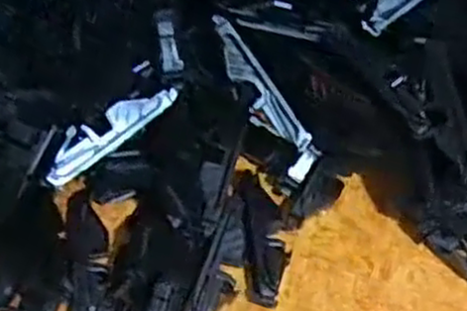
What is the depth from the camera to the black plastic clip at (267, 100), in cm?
38.3
